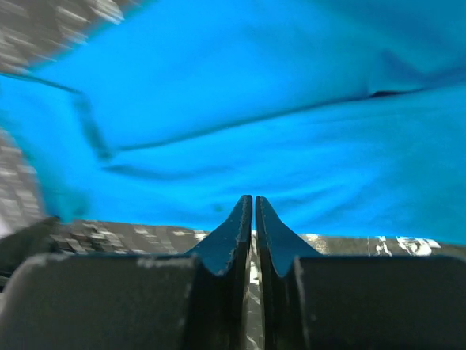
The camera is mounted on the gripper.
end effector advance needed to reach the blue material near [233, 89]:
0.10 metres
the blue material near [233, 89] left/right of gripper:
left
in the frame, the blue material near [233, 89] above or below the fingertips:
above
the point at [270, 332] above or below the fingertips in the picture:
below
